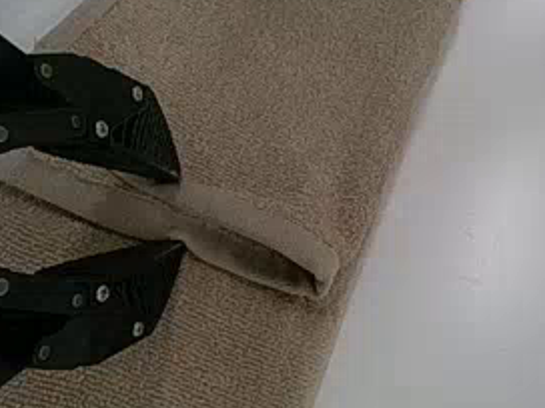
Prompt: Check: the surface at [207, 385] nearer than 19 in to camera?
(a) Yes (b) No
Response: a

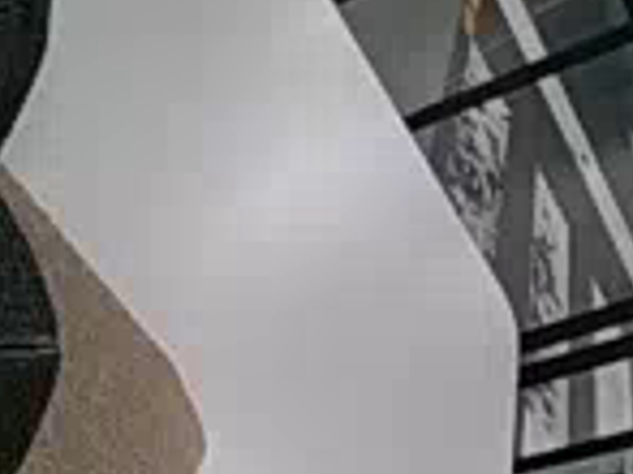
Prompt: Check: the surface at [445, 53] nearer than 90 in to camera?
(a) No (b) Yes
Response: a

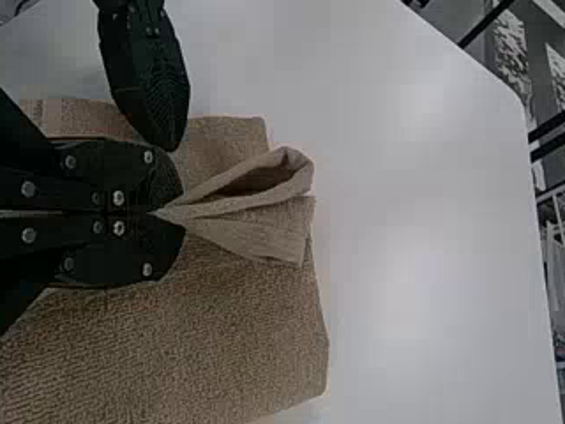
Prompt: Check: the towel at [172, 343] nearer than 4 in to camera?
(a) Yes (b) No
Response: b

